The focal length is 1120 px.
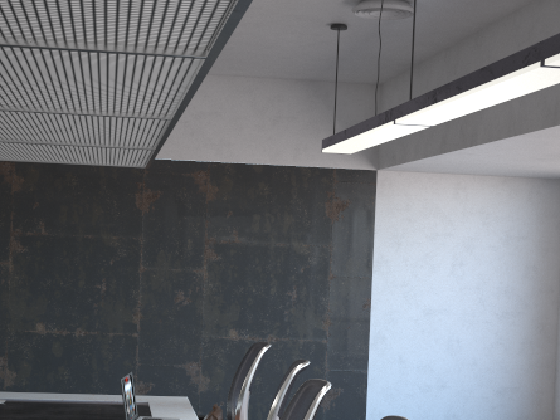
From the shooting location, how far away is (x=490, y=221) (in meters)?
10.9

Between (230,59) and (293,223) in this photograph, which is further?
(293,223)

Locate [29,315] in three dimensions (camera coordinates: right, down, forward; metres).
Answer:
(-2.31, 0.97, 10.19)

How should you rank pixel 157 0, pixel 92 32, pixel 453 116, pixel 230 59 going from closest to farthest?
pixel 157 0, pixel 92 32, pixel 453 116, pixel 230 59

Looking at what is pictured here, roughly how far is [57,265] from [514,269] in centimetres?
438

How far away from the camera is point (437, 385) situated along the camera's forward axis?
424 inches

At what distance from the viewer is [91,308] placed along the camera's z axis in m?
10.3

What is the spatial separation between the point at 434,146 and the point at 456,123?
1.76ft

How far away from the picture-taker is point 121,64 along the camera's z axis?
3368 mm

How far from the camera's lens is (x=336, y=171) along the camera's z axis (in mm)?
10669

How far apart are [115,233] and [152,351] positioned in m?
1.16

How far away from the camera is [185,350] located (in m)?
10.4

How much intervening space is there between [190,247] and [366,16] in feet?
12.4

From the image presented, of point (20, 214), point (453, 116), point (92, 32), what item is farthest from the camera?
point (20, 214)

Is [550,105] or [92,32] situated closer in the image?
[92,32]

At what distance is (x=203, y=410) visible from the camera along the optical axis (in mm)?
10414

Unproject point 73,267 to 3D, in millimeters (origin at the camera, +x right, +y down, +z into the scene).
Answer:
(-1914, 531, 10263)

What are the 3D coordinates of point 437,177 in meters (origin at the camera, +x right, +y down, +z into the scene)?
(1.51, -0.30, 10.81)

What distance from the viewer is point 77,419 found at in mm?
6268

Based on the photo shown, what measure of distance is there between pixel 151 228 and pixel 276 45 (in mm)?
2419

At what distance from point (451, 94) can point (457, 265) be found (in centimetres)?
603

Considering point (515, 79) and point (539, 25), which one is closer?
point (515, 79)

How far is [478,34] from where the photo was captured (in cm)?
797
